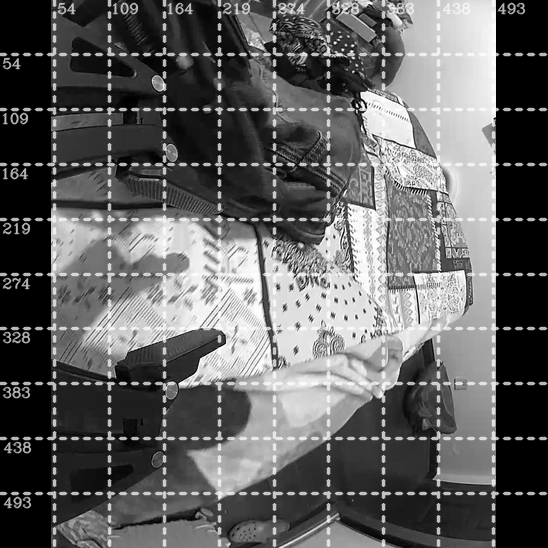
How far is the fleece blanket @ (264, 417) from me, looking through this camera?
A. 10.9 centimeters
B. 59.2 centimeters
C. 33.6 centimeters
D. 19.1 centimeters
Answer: D
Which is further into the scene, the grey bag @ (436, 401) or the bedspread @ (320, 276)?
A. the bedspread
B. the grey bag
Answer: B
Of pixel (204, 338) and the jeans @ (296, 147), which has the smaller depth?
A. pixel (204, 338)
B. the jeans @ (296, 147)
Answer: A
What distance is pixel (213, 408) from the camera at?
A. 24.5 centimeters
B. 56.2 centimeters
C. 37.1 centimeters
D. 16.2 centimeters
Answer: D
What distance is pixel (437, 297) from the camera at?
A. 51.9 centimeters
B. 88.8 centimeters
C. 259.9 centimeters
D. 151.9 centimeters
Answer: A
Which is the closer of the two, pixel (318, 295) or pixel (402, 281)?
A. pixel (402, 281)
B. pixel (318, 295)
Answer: B
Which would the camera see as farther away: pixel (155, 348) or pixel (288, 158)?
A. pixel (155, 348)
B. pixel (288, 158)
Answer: B
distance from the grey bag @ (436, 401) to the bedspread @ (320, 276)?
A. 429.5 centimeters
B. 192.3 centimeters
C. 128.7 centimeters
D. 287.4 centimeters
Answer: C
